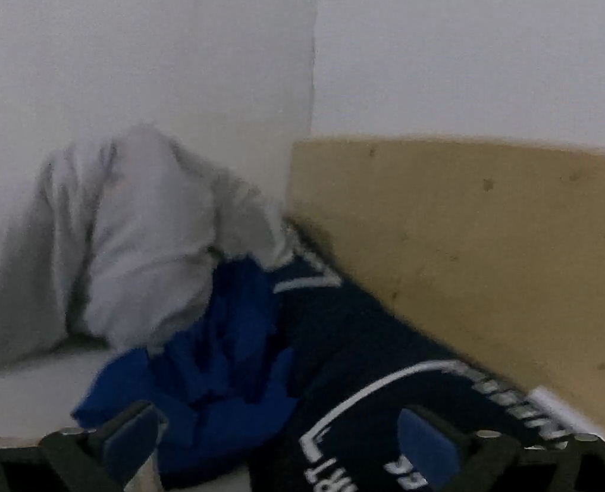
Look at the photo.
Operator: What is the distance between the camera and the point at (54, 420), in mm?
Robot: It's about 501 mm away.
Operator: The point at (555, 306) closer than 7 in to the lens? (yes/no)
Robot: No
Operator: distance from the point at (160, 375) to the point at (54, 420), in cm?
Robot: Estimated: 16.9 cm.
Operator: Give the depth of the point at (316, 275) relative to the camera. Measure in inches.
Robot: I'd say 32.6 in.
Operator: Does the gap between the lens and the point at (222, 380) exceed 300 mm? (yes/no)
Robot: Yes
